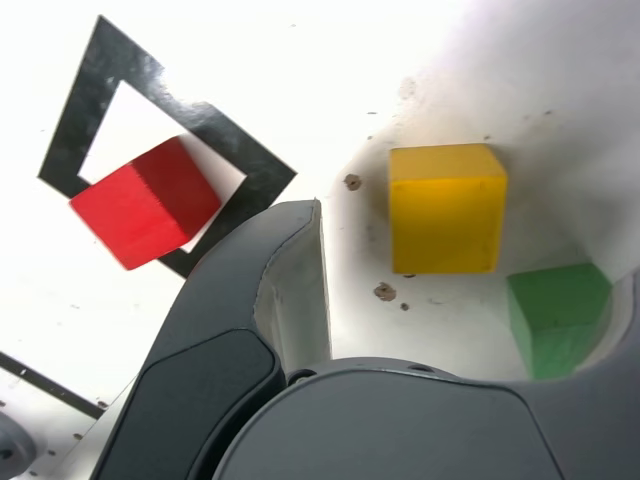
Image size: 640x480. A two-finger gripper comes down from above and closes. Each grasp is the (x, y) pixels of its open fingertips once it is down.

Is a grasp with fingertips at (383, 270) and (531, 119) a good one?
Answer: Yes

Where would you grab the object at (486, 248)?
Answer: [[364, 199], [512, 193]]

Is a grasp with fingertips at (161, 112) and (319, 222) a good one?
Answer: No

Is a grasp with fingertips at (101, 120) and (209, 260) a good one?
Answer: Yes

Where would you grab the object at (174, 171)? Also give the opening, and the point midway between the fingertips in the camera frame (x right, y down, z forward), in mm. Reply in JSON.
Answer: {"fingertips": [[82, 146], [236, 242]], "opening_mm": 85, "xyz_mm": [-76, -22, 191]}

